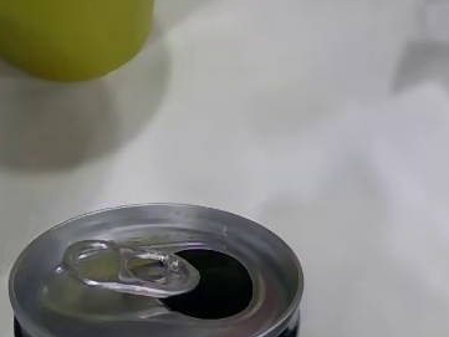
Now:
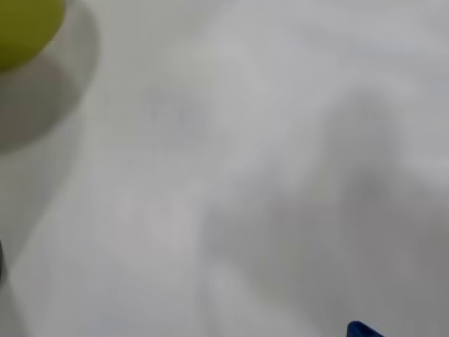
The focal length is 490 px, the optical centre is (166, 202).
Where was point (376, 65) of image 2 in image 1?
[435, 258]
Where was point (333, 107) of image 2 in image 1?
[375, 284]
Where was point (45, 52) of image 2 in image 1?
[104, 79]
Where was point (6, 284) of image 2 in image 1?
out of view
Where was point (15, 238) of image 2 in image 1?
out of view
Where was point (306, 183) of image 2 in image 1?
out of view
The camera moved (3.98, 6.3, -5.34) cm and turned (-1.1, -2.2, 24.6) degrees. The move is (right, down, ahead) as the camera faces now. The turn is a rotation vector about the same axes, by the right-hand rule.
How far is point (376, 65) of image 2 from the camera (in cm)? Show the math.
Same point in image 1: (435, 258)
Lens distortion: small
Corrected for the turn = (435, 258) rotated by (1.1, 2.2, -24.6) degrees = (456, 126)
Disparity in x = 456 - 376 = 80 px
Pixels from centre = 456 - 166 = 290 px
Depth = (focal length × move right - pixels from centre × move ahead) / disparity = (490 × 3.98 - 290 × (-5.34)) / 80 = (1950.2 - (-1548.6)) / 80 = 3498.8 / 80 = 43.7 cm
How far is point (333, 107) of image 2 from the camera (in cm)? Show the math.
Same point in image 1: (375, 284)
Lens distortion: small
Corrected for the turn = (375, 284) rotated by (1.1, 2.2, -24.6) degrees = (410, 176)
Disparity in x = 410 - 333 = 77 px
Pixels from centre = 410 - 166 = 244 px
Depth = (focal length × move right - pixels from centre × move ahead) / disparity = (490 × 3.98 - 244 × (-5.34)) / 77 = (1950.2 - (-1302.96)) / 77 = 3253.16 / 77 = 42.2 cm
